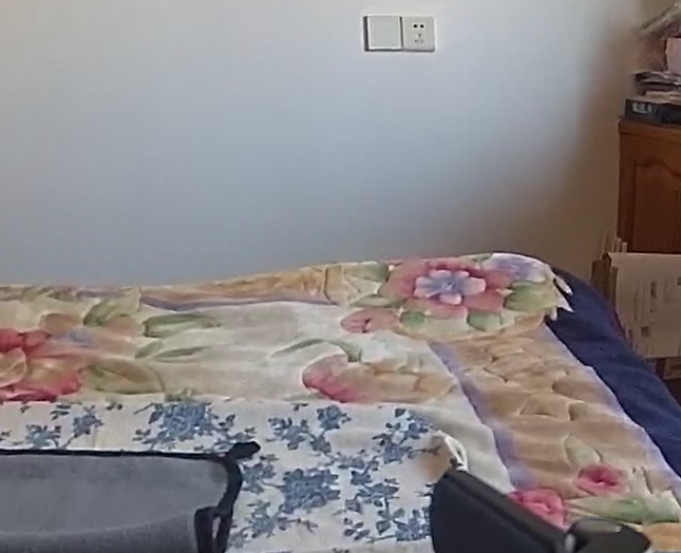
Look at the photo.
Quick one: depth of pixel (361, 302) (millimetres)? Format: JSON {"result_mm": 1101}
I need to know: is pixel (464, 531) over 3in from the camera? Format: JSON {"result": true}
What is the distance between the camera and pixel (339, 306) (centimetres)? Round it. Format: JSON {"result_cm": 109}
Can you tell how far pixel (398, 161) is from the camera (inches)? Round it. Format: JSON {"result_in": 75}
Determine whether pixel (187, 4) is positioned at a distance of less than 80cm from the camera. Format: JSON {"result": false}
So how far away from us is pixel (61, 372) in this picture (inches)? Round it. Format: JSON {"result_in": 34}
